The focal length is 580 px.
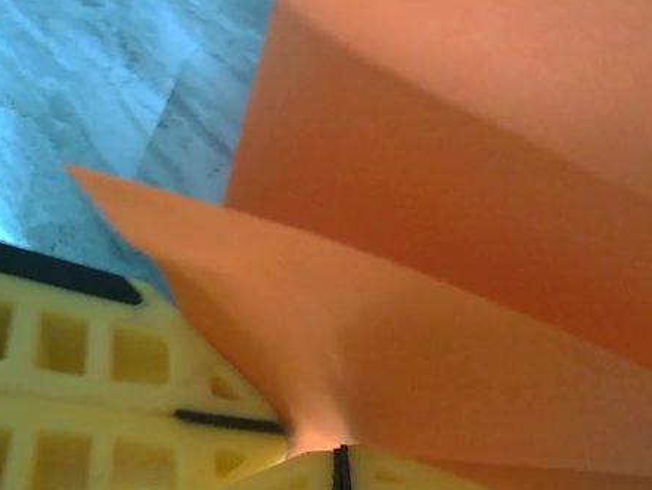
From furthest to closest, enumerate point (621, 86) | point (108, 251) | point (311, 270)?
point (108, 251) → point (311, 270) → point (621, 86)

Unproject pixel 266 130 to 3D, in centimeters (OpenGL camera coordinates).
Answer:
(-0.9, 1.8, -8.9)

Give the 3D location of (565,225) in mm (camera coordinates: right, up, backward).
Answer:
(28, 2, -67)

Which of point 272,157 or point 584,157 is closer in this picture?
point 584,157

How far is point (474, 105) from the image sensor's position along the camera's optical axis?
0.069 meters

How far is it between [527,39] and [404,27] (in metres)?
0.015

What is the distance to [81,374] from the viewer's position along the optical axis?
92 millimetres

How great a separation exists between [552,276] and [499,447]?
0.089 feet

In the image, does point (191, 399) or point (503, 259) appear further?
point (191, 399)

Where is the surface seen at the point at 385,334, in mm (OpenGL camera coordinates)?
(9, -13, -83)

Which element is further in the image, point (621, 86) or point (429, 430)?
point (429, 430)

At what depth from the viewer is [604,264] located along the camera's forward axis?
0.065m

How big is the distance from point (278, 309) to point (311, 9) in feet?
0.146

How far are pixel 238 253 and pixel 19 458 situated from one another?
0.041 m

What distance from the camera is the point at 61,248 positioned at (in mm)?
142

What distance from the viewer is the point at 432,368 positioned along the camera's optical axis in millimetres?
81

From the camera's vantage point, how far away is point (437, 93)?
0.071 meters

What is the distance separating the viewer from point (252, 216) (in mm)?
97

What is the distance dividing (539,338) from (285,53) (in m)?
0.052

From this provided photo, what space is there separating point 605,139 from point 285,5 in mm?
46

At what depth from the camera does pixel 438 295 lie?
0.250 feet

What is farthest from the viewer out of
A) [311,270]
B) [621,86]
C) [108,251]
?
[108,251]

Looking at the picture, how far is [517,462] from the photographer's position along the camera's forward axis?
3.13 inches
